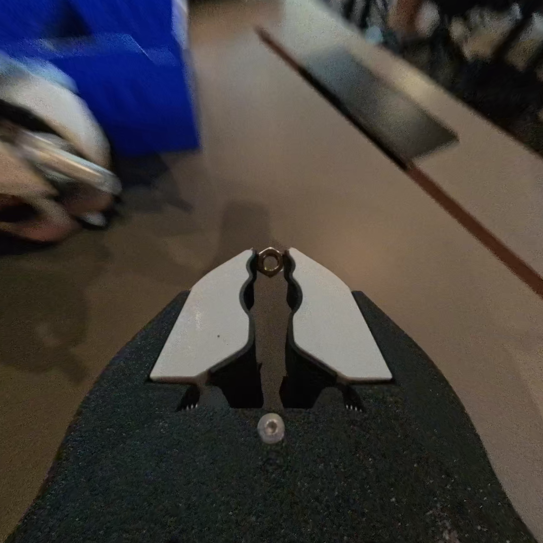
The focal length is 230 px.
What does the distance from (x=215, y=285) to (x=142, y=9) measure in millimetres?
427

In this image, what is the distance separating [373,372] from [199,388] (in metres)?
0.048

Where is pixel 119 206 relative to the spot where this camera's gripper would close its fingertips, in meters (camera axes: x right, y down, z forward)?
(-0.162, -0.060, 0.102)

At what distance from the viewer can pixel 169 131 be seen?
9.90 inches

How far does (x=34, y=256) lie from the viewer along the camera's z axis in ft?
0.710

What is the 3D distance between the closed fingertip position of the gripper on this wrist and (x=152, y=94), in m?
0.204

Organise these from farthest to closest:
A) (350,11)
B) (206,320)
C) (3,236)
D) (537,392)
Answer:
(350,11) → (3,236) → (537,392) → (206,320)

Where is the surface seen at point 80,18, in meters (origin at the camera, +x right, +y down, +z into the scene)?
(-0.246, -0.326, 0.294)

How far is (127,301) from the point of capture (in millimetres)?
202

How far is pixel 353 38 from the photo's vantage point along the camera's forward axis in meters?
0.412

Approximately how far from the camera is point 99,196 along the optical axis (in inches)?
7.39

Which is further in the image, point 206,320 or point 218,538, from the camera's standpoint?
point 206,320

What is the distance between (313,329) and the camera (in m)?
0.076

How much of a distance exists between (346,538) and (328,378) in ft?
0.100

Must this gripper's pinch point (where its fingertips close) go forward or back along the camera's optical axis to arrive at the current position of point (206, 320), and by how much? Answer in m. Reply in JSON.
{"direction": "back", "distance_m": 0.063}

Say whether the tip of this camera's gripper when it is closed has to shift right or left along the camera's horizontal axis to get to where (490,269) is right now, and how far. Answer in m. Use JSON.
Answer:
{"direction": "right", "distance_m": 0.218}

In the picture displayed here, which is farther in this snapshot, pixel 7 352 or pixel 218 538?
pixel 7 352

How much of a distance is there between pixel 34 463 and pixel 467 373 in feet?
1.060

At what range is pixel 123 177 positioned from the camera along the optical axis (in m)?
0.261

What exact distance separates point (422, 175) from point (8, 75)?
0.368 meters

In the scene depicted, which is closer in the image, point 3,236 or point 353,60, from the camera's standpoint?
point 3,236

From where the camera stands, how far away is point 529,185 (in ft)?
0.908

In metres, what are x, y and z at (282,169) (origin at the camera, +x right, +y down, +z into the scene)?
(0.013, -0.122, 0.274)

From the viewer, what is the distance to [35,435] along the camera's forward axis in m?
0.159

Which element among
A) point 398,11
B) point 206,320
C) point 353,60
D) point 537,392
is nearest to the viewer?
point 206,320

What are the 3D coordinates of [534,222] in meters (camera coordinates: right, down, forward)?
(0.291, -0.054, 0.253)

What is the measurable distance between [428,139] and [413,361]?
1.172 ft
